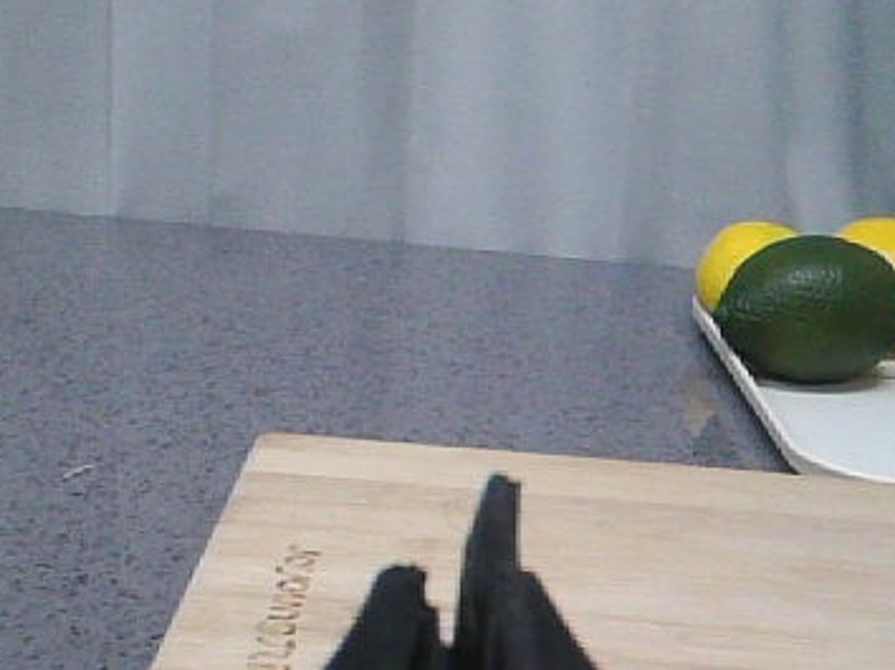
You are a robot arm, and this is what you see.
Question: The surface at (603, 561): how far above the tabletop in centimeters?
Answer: Approximately 1.5cm

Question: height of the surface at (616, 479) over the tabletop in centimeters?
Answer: Approximately 1.6cm

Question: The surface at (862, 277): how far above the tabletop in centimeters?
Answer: Approximately 5.5cm

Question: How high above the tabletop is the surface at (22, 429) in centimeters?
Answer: Approximately 0.0cm

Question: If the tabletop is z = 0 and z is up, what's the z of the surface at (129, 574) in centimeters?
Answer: Approximately 0.0cm

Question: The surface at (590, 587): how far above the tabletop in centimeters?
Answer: Approximately 1.6cm

